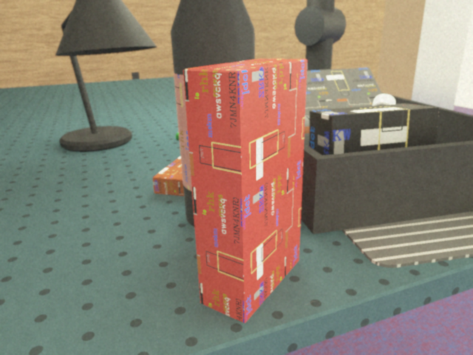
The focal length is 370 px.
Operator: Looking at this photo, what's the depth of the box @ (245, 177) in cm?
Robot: 21.6
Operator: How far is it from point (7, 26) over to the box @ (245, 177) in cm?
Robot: 329.3
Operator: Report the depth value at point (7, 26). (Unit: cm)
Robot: 278.3
